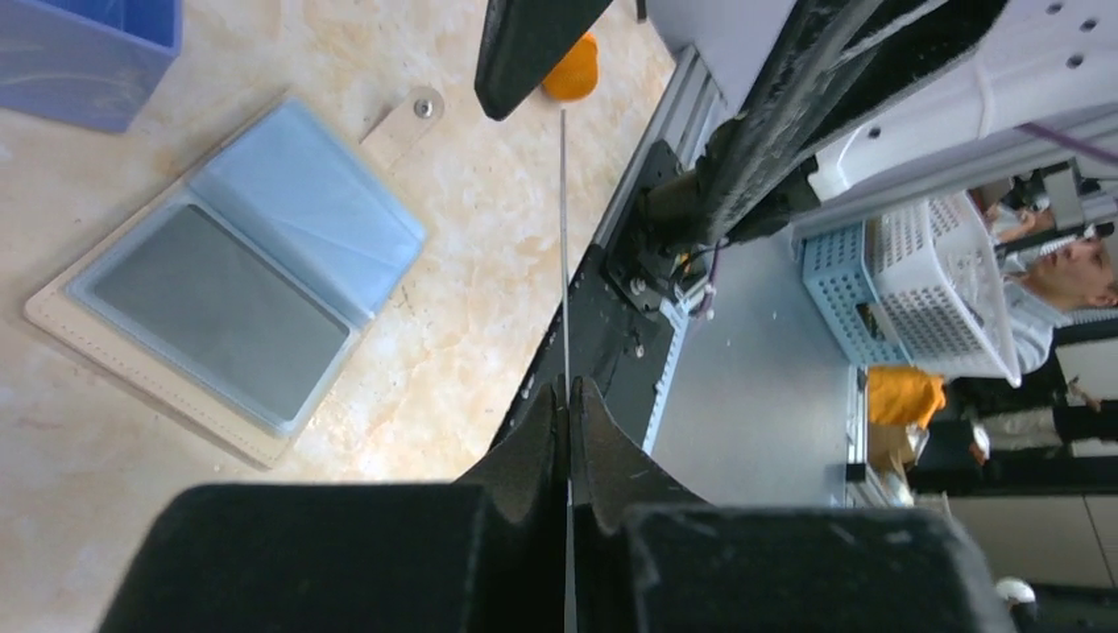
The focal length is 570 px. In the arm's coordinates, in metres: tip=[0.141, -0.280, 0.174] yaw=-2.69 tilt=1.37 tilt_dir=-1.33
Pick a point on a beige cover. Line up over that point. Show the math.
Beige cover: at (52, 310)
Spot straight below the gripper: (305, 461)
Gap right in the picture ≈ -0.100 m
Gap up in the picture ≈ 0.039 m
Picture right, in the arm's axes = (cos(yaw), sin(yaw)) = (cos(-2.69), sin(-2.69)) = (-0.900, -0.436)
Picture up, in the arm's axes = (-sin(yaw), cos(yaw)) = (0.436, -0.900)
Move = gap right * picture right + gap up * picture up = -0.100 * (-0.900, -0.436) + 0.039 * (0.436, -0.900) = (0.107, 0.009) m
New position = tip + move = (0.141, -0.280) + (0.107, 0.009) = (0.248, -0.271) m
Distance to move = sqrt(0.107^2 + 0.009^2) = 0.107 m
Lined up already (within 0.02 m)? 0.107 >= 0.02, so no
